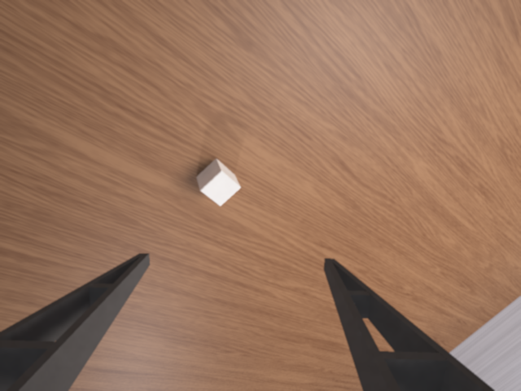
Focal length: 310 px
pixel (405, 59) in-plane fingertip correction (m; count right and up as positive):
+0.156, +0.113
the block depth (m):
0.297
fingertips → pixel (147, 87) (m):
0.193
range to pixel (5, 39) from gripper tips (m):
0.232
